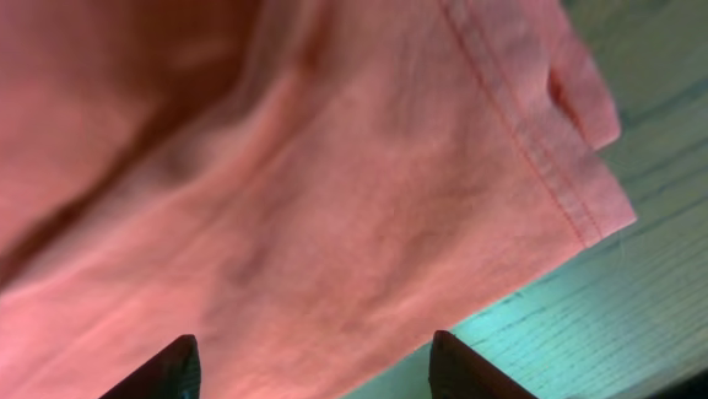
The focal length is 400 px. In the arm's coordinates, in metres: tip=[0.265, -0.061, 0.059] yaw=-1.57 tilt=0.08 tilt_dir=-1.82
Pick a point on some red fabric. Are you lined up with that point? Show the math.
Red fabric: pixel (275, 177)
Where the gripper would land: (300, 240)
Error right in the image ≈ -0.009 m
Error up in the image ≈ 0.024 m
Image right, in the arm's axes = (cos(yaw), sin(yaw)) = (cos(-1.57), sin(-1.57)) = (0.001, -1.000)
Image up, in the arm's axes = (-sin(yaw), cos(yaw)) = (1.000, 0.001)
Move = error right · image right + error up · image up = -0.009 · (0.001, -1.000) + 0.024 · (1.000, 0.001) = (0.024, 0.009) m
Goal = tip + move = (0.265, -0.061) + (0.024, 0.009) = (0.289, -0.052) m
Length of the move = √(0.024² + 0.009²) = 0.026 m
Lined up (within 0.02 m)? 0.026 ≥ 0.02, so no
